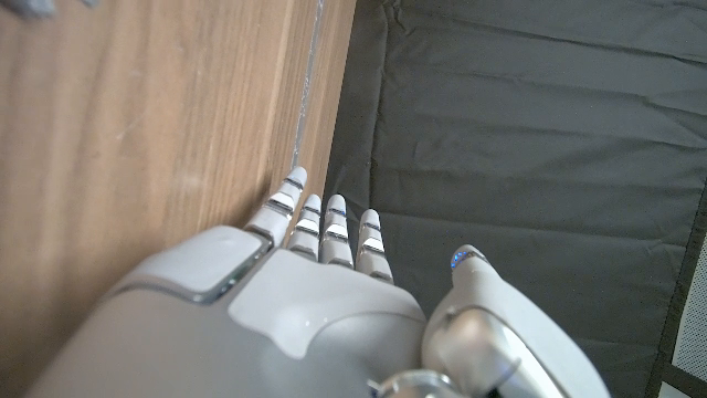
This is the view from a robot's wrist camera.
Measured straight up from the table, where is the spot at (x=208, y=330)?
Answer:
Approx. 4.6cm
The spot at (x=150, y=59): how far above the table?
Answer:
Approx. 0.0cm
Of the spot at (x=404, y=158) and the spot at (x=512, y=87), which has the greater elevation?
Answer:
The spot at (x=512, y=87)
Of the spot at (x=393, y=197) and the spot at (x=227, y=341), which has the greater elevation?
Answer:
The spot at (x=393, y=197)
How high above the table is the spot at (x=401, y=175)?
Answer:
Approx. 16.0cm
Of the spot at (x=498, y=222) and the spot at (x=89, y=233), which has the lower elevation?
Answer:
The spot at (x=89, y=233)
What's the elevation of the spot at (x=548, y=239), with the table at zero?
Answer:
Approx. 50.0cm
